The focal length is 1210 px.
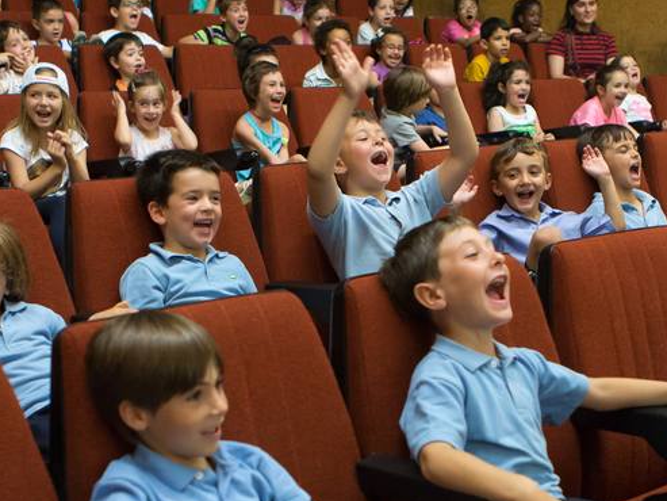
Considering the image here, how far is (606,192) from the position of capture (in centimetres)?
310

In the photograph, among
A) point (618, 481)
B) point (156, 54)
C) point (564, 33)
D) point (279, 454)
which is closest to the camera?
point (279, 454)

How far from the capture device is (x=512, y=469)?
1.64m

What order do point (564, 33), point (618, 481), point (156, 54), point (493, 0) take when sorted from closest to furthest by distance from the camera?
point (618, 481), point (156, 54), point (564, 33), point (493, 0)

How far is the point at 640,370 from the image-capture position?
200 centimetres

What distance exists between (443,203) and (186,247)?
0.65 metres

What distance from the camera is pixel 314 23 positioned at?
6145mm

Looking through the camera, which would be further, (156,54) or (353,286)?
(156,54)

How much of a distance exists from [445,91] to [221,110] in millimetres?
1531

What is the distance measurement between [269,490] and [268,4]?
5929mm

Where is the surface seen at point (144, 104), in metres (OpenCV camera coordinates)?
(-0.56, -0.42, 3.65)

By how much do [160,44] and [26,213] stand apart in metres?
3.66

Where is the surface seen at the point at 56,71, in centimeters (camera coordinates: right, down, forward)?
(-82, -52, 367)

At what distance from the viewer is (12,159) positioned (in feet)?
10.8

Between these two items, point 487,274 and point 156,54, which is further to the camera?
point 156,54

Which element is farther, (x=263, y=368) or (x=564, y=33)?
(x=564, y=33)

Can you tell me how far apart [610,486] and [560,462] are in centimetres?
11

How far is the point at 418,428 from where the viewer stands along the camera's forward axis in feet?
5.19

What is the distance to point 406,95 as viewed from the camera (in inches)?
157

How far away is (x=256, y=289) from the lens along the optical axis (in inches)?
99.0

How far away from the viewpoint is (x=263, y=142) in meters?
3.75

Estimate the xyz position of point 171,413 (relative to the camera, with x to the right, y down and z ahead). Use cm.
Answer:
(-19, 19, 138)

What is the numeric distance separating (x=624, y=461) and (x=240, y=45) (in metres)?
3.57
